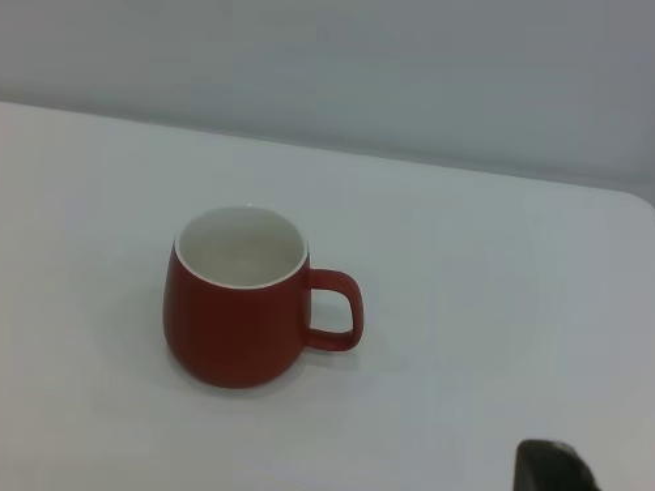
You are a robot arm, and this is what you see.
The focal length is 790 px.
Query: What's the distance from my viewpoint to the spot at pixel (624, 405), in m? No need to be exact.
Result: 0.51 meters.
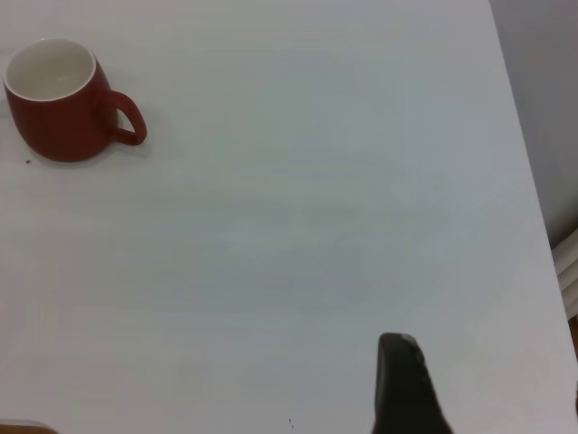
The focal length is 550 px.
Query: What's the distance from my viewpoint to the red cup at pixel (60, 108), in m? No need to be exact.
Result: 0.48 meters.
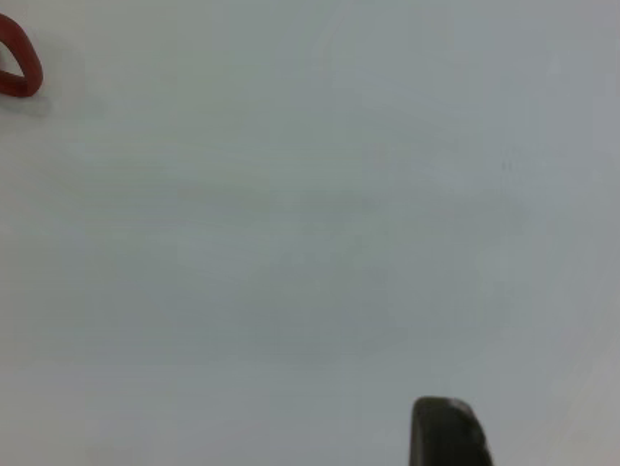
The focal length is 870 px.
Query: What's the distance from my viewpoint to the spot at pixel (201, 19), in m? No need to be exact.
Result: 0.60 meters.
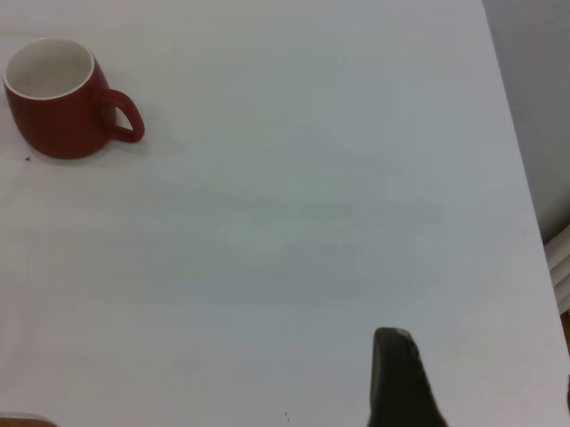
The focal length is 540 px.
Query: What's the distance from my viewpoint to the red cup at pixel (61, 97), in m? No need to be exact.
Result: 0.47 meters.
